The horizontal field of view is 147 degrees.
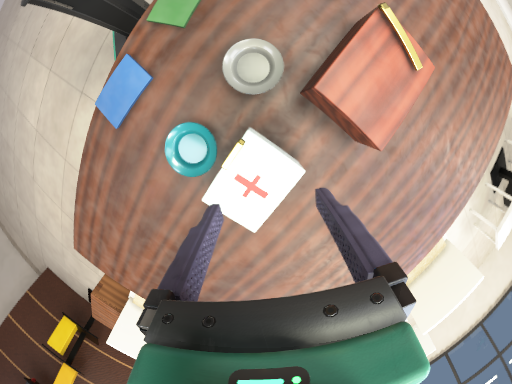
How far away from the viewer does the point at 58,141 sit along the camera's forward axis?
41.28 inches

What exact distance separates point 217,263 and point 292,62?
45.9 cm

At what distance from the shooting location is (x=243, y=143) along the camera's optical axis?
0.28 m

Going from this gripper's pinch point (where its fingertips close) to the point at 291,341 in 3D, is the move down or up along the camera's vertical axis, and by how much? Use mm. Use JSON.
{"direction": "down", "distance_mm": 28}

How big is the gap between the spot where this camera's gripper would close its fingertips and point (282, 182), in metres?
0.15

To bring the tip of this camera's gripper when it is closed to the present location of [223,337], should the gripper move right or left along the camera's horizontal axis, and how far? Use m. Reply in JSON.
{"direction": "left", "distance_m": 0.020}

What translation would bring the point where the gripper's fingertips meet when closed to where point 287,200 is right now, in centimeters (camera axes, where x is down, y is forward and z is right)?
(0.6, 22.2, 5.2)

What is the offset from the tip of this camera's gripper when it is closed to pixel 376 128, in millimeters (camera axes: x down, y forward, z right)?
(-102, 72, 163)

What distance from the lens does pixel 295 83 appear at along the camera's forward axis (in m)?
0.30

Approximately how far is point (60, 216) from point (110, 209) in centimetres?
192.2

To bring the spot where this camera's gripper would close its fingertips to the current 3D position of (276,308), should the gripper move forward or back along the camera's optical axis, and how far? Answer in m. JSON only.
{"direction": "back", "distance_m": 0.114}

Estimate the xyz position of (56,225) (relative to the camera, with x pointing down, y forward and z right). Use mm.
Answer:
(374, 1394, -2224)

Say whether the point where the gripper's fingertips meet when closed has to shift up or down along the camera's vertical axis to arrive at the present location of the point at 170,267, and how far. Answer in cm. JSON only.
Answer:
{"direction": "down", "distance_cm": 2.9}

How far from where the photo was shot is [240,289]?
495 millimetres

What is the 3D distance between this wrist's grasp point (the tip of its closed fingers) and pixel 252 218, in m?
0.17

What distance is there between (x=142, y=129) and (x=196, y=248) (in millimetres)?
332

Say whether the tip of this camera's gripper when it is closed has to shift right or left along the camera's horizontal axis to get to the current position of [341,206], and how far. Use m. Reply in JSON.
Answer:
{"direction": "right", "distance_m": 0.046}

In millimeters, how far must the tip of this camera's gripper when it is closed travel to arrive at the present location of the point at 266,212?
166

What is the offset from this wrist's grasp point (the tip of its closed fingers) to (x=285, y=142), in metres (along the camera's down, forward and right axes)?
(-0.099, 0.177, 0.042)

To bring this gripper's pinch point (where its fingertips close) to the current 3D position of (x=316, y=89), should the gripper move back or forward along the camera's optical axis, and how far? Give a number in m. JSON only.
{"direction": "forward", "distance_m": 0.057}
